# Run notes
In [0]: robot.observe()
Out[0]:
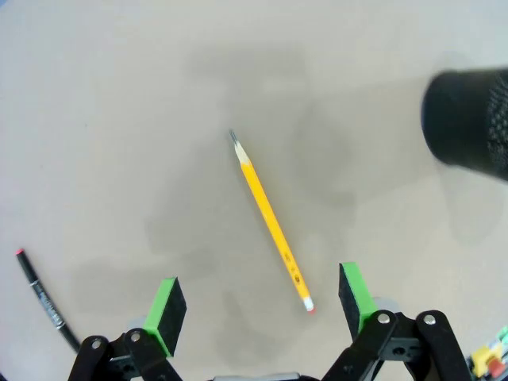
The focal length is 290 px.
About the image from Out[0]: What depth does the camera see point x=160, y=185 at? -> In camera coordinates, point x=160, y=185 has a depth of 200 mm.
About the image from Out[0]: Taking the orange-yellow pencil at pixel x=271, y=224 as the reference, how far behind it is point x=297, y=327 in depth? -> Point x=297, y=327 is farther from the camera than the orange-yellow pencil at pixel x=271, y=224 by 36 mm.
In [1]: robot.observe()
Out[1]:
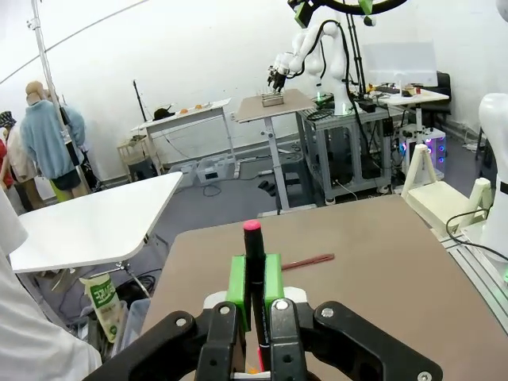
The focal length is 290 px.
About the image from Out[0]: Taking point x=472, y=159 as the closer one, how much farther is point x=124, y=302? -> The additional distance from the camera to point x=124, y=302, beyond point x=472, y=159, is 66 mm.
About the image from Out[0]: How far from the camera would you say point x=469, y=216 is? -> Point x=469, y=216 has a depth from the camera of 220 mm.
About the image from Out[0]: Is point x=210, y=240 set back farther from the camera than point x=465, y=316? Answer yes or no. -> No.
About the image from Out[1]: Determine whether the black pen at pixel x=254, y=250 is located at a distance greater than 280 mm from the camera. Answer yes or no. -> No.
